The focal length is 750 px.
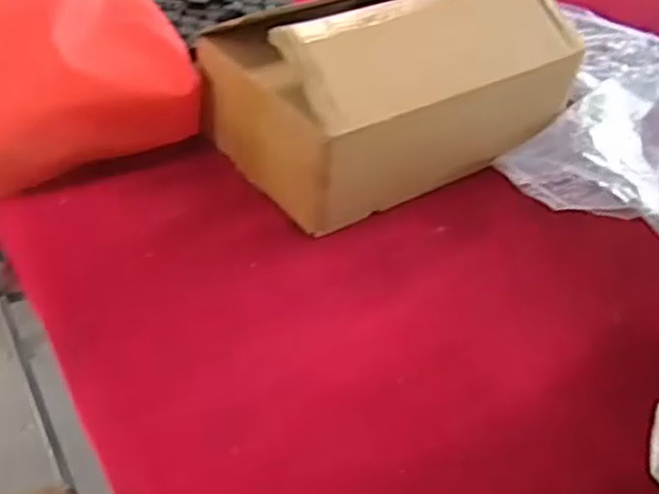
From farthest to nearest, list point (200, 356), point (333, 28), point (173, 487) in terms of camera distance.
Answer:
1. point (333, 28)
2. point (200, 356)
3. point (173, 487)

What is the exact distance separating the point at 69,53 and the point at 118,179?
0.14 m

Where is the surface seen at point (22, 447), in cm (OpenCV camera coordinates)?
(-51.8, 33.7, 124.5)

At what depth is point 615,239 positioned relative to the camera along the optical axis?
75.5cm

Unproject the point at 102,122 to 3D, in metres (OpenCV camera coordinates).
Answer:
(-0.237, -0.130, 0.758)

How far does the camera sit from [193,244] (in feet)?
2.32

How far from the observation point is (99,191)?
0.76 m

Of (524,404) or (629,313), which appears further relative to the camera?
(629,313)

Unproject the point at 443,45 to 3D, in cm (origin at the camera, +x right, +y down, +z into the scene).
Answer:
(11.6, -20.7, 76.0)

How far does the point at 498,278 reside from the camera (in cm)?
72.3

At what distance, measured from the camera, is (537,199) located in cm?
84.0

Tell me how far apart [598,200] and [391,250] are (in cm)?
22.8

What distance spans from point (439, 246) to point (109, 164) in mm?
357

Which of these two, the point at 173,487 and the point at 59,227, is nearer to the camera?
the point at 173,487

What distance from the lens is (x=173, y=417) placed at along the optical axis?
55.7 cm

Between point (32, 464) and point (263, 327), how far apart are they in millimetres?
779

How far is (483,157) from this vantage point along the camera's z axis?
2.773 ft

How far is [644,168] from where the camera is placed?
2.746 ft

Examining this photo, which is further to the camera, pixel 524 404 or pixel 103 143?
pixel 103 143

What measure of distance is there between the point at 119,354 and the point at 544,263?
0.41m

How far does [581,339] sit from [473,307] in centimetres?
9.6

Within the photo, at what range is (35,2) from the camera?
0.78 metres

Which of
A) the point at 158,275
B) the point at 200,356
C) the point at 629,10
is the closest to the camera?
the point at 200,356
